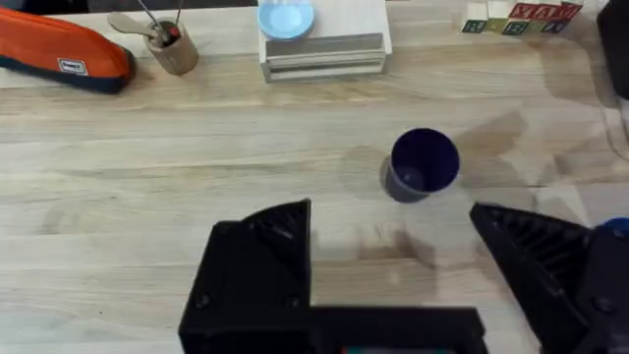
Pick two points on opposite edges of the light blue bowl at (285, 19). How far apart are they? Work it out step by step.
True size ≈ 7.7 cm
Edges: (257, 20), (314, 20)
Apparent size = 314 - 257 = 57 px
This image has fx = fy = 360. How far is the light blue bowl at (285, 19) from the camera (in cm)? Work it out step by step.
Distance = focal length × true size / apparent size = 360 × 7.7 / 57 = 48.6 cm
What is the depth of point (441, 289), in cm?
45.9
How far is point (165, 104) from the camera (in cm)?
54.2
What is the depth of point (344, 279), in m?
0.465
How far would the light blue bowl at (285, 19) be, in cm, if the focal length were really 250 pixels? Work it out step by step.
Distance = focal length × true size / apparent size = 250 × 7.7 / 57 = 33.8 cm
